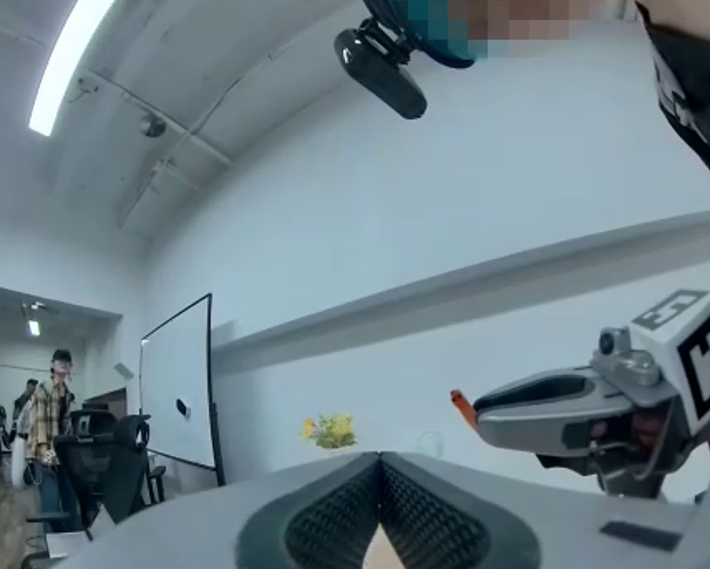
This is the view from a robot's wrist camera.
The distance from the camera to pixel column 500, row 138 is ninety-two centimetres.
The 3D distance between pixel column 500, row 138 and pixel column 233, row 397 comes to one hundred ninety-nine centimetres.
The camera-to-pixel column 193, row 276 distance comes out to one hundred seventy-six centimetres.
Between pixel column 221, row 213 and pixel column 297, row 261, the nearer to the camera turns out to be pixel column 297, row 261.
